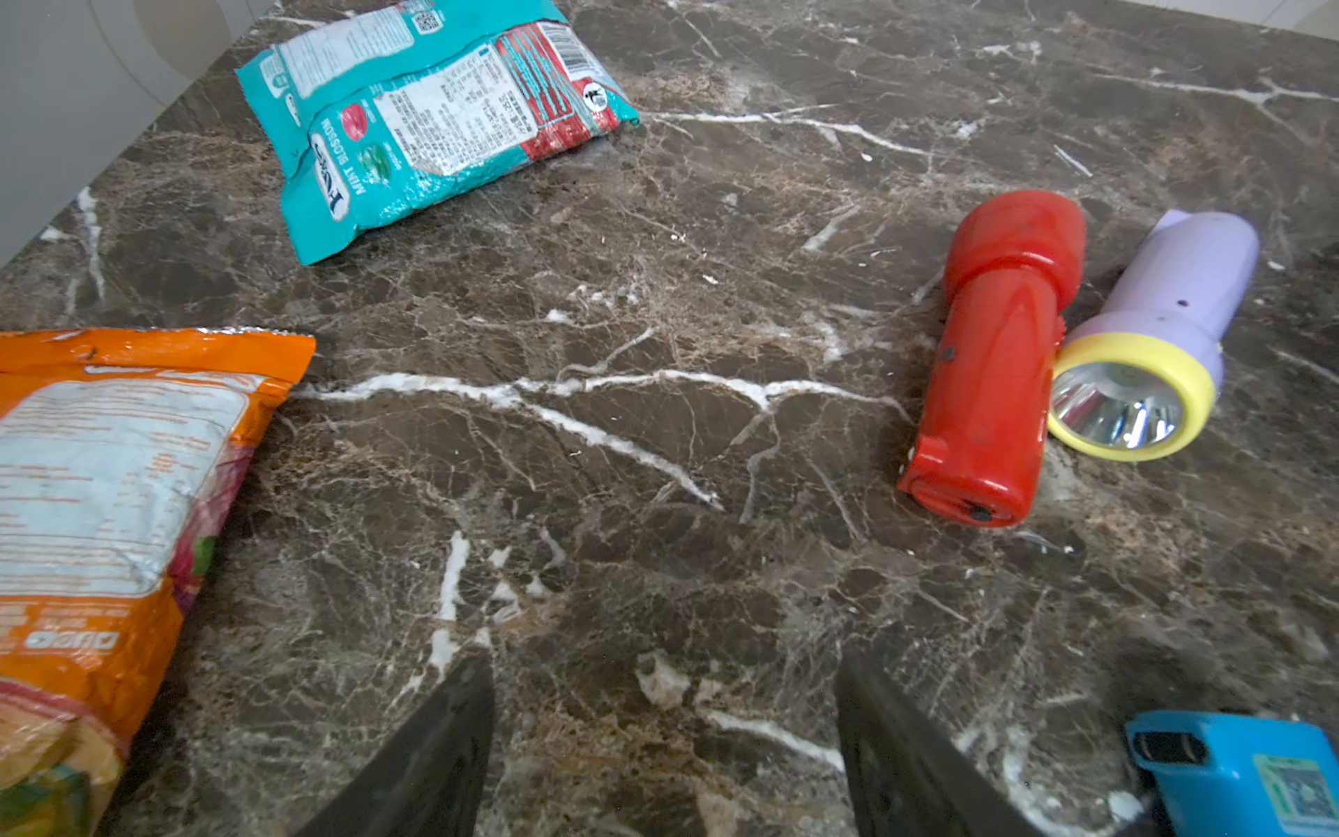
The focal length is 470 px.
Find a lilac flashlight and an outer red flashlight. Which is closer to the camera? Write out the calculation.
Lilac flashlight: at (1141, 358), depth ≈ 15.1 cm
Outer red flashlight: at (1015, 257), depth ≈ 17.4 cm
Comparison: 15.1 < 17.4
Closer to the camera: lilac flashlight
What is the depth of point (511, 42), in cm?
22.0
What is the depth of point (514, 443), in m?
0.173
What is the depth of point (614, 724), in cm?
13.9
